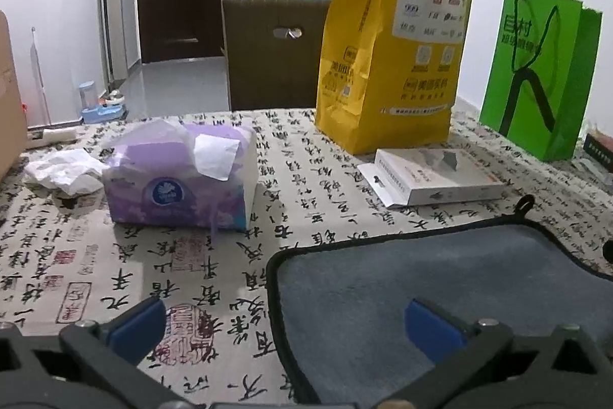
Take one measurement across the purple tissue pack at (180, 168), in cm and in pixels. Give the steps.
True size ≈ 9.2 cm
Edges: (176, 226), (184, 124)
Size in pixels = sqrt((184 - 176)^2 + (226 - 124)^2) = 102 px
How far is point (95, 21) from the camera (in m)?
2.660
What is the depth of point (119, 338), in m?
0.101
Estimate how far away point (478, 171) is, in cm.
41.1
